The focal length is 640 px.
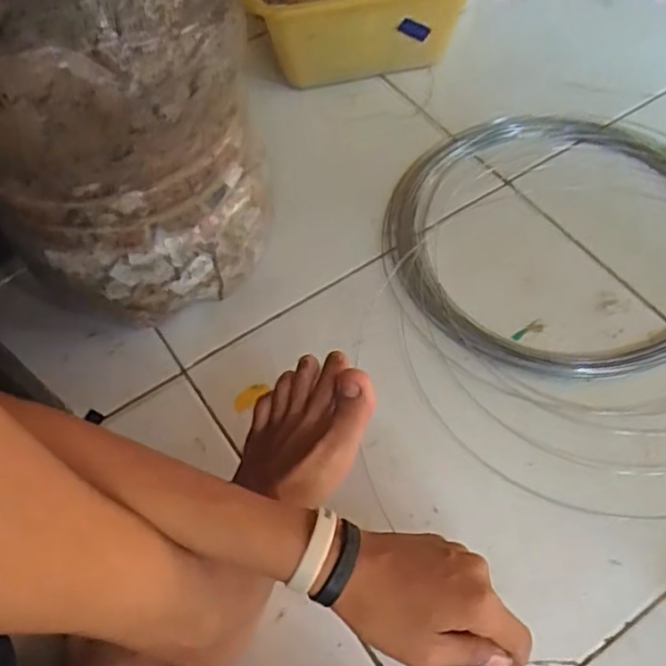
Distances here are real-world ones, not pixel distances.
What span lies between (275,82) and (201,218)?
378 millimetres

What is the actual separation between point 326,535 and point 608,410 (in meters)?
0.307

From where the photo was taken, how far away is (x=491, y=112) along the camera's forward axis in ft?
2.428

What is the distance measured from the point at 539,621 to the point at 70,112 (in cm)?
47.4

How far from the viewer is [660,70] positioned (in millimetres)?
782

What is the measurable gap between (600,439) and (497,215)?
258mm

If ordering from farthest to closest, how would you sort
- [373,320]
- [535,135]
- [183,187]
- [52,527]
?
[535,135] → [373,320] → [183,187] → [52,527]

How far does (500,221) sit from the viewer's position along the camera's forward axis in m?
0.668

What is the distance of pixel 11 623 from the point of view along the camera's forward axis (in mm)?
277

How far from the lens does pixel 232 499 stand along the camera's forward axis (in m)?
0.371

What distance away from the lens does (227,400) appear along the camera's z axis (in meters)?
0.596

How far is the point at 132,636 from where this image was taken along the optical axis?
34.3 centimetres

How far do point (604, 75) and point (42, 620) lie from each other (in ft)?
2.589

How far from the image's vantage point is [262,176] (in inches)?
22.11

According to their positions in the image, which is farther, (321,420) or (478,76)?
(478,76)

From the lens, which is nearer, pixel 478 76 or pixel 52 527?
pixel 52 527

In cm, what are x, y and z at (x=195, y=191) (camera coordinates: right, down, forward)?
(-10.2, -10.3, 50.1)

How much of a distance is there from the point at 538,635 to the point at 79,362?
1.568 ft

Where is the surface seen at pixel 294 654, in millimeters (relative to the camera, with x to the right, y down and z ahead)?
(-28, 243, 461)

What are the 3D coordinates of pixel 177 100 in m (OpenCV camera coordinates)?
(-0.100, -0.148, 0.439)

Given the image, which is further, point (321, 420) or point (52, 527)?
point (321, 420)

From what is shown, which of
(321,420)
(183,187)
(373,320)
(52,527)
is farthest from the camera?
(373,320)

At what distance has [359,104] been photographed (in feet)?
2.534
